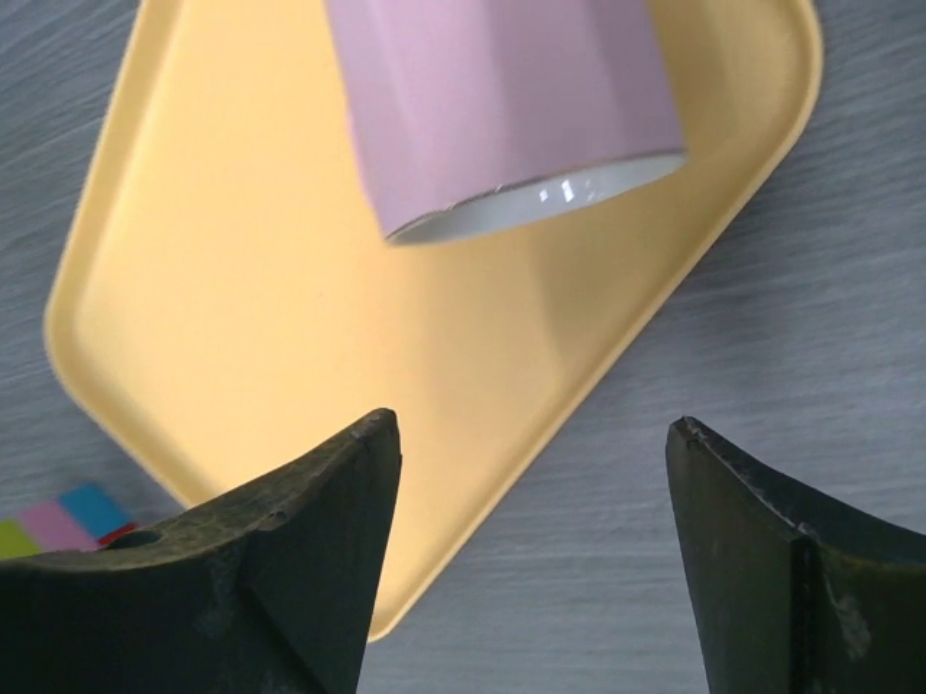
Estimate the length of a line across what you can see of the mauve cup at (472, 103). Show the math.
Actual span ≈ 7.3 cm
Edge pixels: (352, 128), (664, 65)
Apparent span = √((664 - 352)² + (128 - 65)²) = 318 px
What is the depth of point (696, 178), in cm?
19.2
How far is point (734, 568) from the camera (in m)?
0.099
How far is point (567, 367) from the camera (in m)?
0.222
